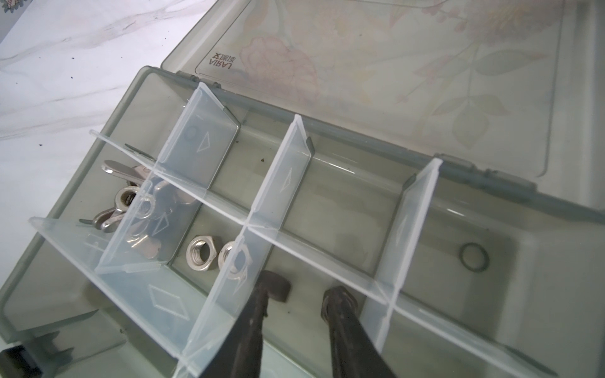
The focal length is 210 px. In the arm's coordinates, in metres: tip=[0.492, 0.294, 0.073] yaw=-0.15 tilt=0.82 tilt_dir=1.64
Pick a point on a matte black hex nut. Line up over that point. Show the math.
Matte black hex nut: pixel (279, 286)
Spot straight below the gripper: (310, 284)
Offset right in the image: about -0.020 m
Offset up in the image: about -0.001 m
Image right, in the arm's axes = (cos(yaw), sin(yaw)) = (cos(-0.15), sin(-0.15)) = (0.989, -0.149)
Image up, in the arm's axes = (-sin(yaw), cos(yaw)) = (0.149, 0.989)
Move = offset right * image right + offset up * image up = -0.020 * (0.989, -0.149) + (-0.001) * (0.149, 0.989) = (-0.020, 0.002) m
Target = tip + move = (0.492, 0.294) + (-0.020, 0.002) = (0.472, 0.296) m
Distance to move = sqrt((-0.020)^2 + 0.002^2) = 0.02010 m
Lined up already (within 0.02 m)? 0.02010 >= 0.02, so no
